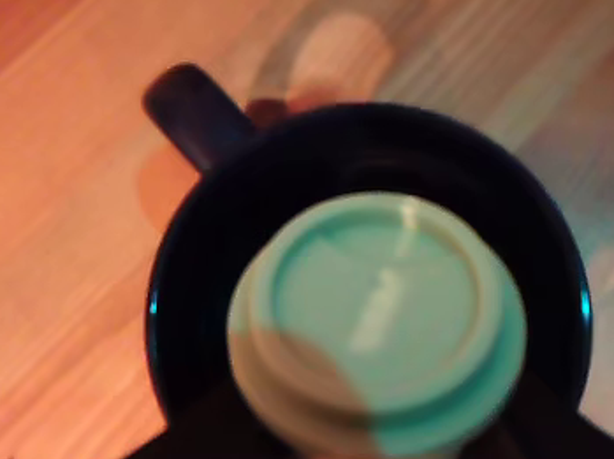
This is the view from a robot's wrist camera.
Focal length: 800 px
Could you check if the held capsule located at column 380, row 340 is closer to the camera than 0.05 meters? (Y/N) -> N
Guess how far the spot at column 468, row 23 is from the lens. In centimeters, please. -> 25.4 centimeters
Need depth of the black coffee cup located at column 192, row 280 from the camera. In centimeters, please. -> 15.8 centimeters
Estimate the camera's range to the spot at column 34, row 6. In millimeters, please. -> 267 millimeters
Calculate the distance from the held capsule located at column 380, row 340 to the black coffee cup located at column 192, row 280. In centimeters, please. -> 7.7 centimeters
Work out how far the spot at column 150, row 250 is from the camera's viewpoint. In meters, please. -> 0.251 meters
